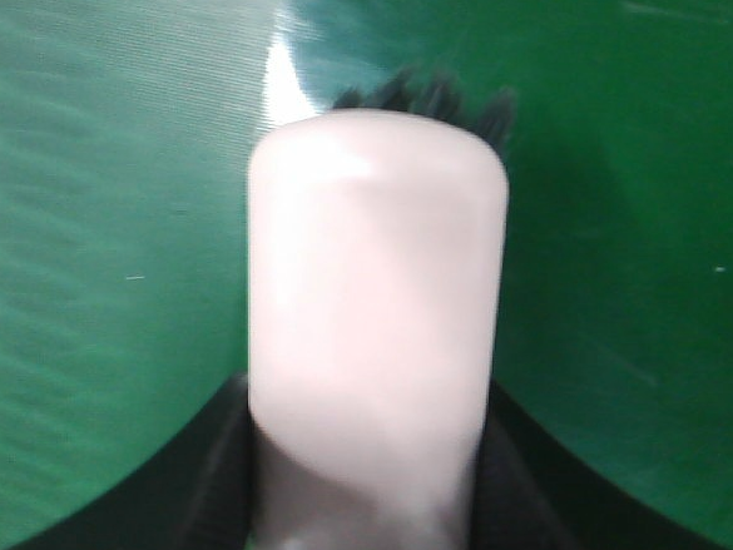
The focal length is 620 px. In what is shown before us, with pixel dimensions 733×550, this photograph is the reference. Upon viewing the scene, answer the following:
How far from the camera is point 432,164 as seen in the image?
89 mm

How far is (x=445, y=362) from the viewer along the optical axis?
93 mm

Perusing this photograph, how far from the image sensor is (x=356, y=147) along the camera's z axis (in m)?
0.088

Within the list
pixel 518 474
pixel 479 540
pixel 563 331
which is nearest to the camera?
pixel 518 474

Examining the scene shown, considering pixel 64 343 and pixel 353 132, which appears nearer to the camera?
pixel 353 132

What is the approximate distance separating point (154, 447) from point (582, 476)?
189 mm

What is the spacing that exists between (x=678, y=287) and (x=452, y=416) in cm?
12.2

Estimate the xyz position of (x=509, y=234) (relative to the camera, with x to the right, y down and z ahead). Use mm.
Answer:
(44, -12, 190)

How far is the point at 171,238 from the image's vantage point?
20.8cm

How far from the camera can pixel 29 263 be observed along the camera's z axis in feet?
0.721

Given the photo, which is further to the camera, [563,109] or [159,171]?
[159,171]

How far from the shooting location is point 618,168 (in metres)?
0.180

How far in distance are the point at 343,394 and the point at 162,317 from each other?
142 mm

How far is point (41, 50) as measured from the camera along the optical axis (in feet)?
0.652

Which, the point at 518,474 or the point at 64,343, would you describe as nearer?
the point at 518,474

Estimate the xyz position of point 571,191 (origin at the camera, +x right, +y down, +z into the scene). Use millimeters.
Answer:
(60, -25, 184)

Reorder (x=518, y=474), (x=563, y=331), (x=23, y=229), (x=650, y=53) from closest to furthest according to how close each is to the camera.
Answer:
(x=518, y=474) → (x=650, y=53) → (x=563, y=331) → (x=23, y=229)

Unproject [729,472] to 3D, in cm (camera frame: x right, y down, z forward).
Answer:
(11.4, 6.2, 19.9)

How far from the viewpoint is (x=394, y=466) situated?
0.084m

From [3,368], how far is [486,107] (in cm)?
19.9

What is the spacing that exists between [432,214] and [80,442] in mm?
203

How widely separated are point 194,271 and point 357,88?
82 mm

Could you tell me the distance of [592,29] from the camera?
0.172 meters
